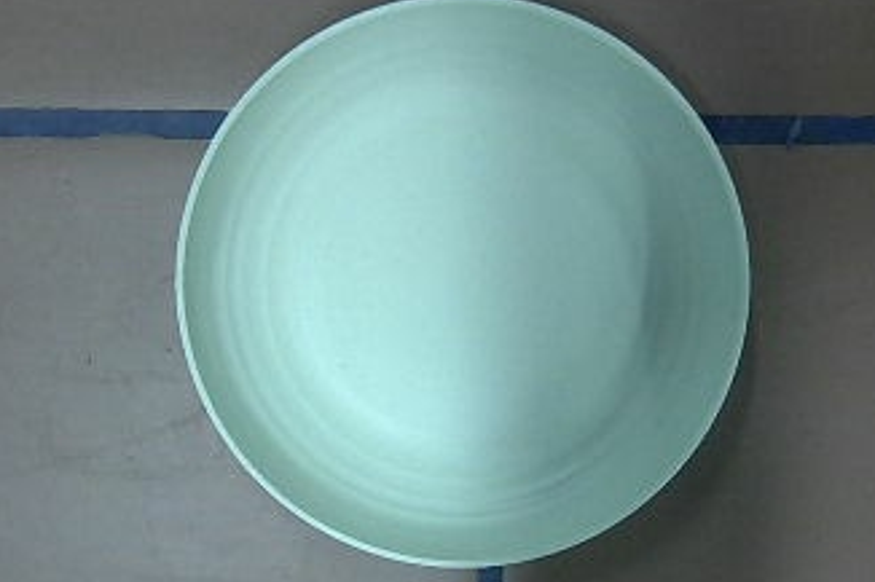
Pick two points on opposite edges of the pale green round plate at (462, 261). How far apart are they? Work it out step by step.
Actual size: about 19.8 cm
Edges: (178, 280), (747, 280)
Size in the image = 747 - 178 = 569 px
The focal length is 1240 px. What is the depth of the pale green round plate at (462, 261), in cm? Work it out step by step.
Depth = focal length * actual size / size in the image = 1240 * 19.8 / 569 = 43.1 cm
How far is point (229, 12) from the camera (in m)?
0.44
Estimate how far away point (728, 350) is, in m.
0.44
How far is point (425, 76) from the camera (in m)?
0.44
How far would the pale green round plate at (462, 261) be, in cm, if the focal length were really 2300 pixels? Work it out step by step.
Depth = focal length * actual size / size in the image = 2300 * 19.8 / 569 = 80.0 cm
